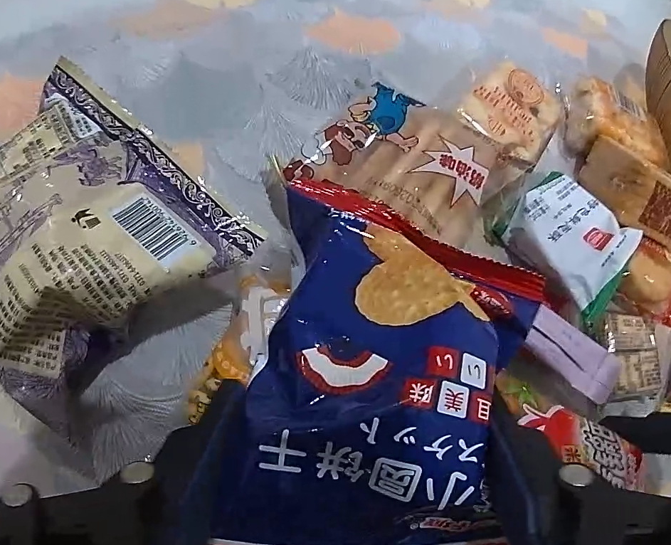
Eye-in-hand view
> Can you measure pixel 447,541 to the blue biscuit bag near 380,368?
About 0.049 m
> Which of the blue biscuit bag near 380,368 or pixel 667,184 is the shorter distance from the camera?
The blue biscuit bag near 380,368
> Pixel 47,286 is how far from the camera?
About 0.110 m
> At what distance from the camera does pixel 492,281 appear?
About 0.135 m
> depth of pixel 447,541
About 0.093 m
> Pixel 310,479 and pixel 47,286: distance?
About 0.092 m
